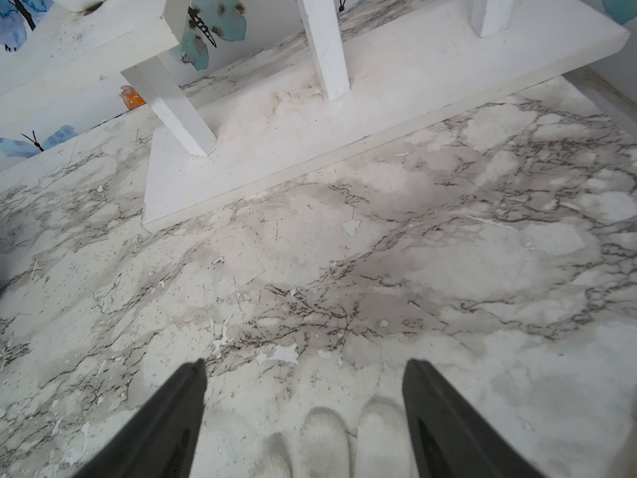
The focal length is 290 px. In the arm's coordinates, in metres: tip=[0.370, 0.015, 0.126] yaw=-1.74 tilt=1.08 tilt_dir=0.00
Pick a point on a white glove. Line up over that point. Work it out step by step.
White glove: pixel (323, 434)
Where the gripper would land: (350, 405)
Offset right in the picture ≈ -0.017 m
Offset up in the picture ≈ -0.015 m
Picture right, in the arm's axes = (cos(yaw), sin(yaw)) = (cos(-1.74), sin(-1.74)) = (-0.168, -0.986)
Picture up, in the arm's axes = (-sin(yaw), cos(yaw)) = (0.986, -0.168)
Move = offset right × picture right + offset up × picture up = -0.017 × (-0.168, -0.986) + (-0.015) × (0.986, -0.168) = (-0.012, 0.019) m
Goal = tip + move = (0.370, 0.015) + (-0.012, 0.019) = (0.358, 0.034) m
Distance to move = √((-0.012)² + 0.019²) = 0.022 m
Already lined up (within 0.02 m)? 0.022 ≥ 0.02, so no
